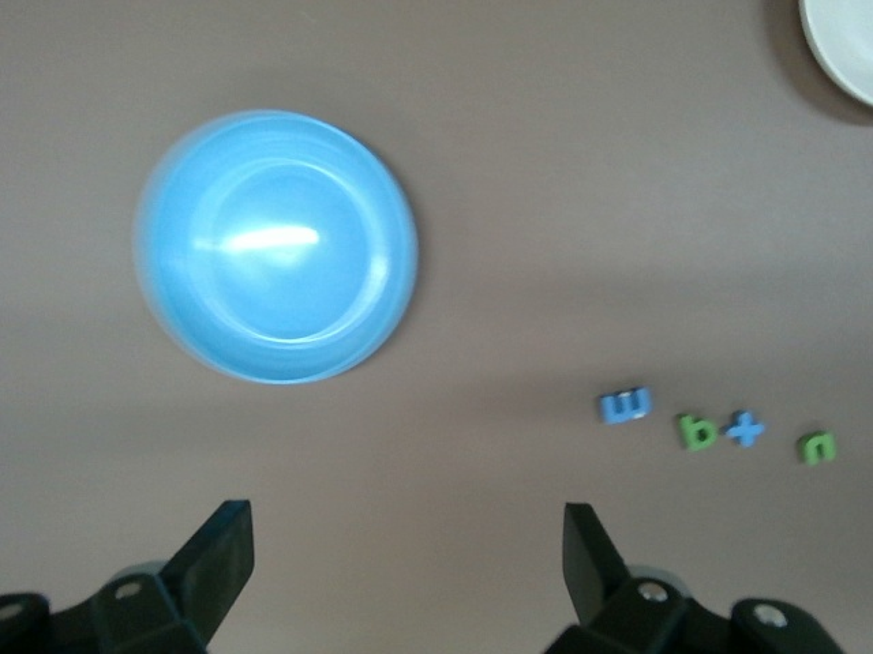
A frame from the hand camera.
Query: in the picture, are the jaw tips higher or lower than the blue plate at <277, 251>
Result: lower
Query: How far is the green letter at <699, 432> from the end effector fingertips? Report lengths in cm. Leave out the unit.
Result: 36.8
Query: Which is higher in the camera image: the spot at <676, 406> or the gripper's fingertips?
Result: the spot at <676, 406>
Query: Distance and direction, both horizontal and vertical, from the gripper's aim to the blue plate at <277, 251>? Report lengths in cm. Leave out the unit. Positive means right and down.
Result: (-11.6, -10.3)
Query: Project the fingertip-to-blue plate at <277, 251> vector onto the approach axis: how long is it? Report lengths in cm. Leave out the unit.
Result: 25.3
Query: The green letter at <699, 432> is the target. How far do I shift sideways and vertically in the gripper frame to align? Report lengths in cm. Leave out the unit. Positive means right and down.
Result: (23.1, 4.8)
